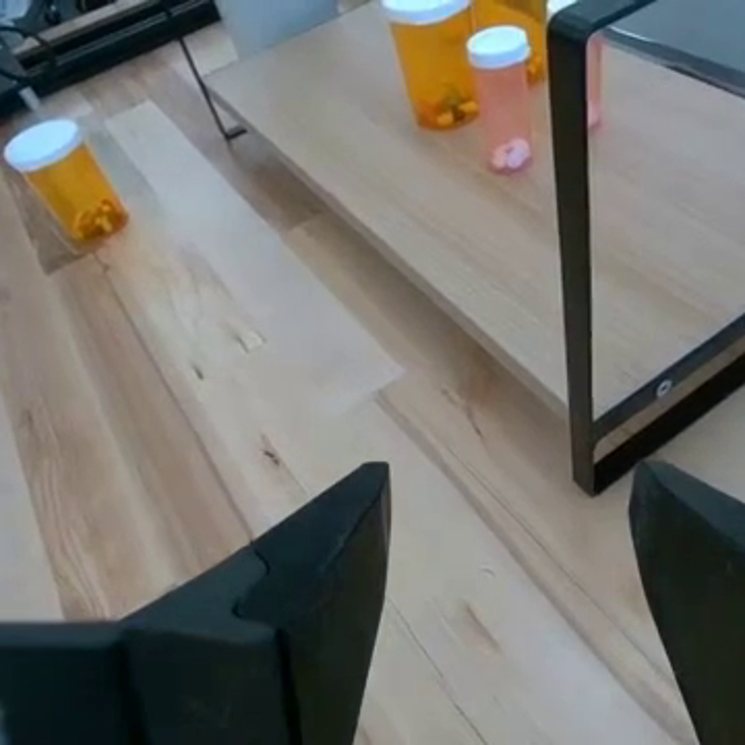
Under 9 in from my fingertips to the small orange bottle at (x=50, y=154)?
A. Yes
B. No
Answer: B.
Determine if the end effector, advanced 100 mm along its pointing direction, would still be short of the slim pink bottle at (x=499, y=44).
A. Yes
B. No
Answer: A.
